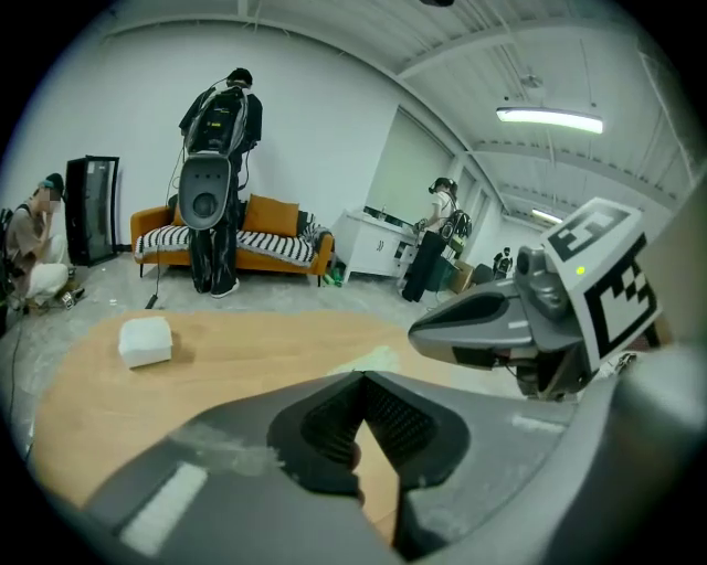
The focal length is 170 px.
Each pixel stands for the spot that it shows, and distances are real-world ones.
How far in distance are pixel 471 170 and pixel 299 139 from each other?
3210mm

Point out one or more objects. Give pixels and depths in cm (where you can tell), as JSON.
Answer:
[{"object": "backpack rig", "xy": [217, 177]}, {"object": "orange sofa", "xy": [266, 236], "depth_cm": 131.1}, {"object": "white block", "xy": [145, 340]}]

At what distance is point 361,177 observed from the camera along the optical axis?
1.841 metres

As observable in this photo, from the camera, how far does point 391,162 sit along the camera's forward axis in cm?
201.5

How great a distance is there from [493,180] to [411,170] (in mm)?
2160

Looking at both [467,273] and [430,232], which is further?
[467,273]

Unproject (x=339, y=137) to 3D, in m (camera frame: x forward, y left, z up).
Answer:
(1.496, 0.215, 1.655)

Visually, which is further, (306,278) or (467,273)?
(467,273)

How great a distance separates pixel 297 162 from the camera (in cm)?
145.7

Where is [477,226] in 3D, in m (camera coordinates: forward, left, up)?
(3.485, -2.935, 1.442)

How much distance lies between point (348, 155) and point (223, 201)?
149.8 cm

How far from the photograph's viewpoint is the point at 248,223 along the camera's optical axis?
1311 millimetres

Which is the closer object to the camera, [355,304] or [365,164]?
[355,304]

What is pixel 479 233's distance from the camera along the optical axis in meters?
3.481

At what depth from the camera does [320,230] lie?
1423 millimetres

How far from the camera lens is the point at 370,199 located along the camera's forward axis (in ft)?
7.097

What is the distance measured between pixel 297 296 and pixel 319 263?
346mm

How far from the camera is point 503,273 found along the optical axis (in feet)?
9.329
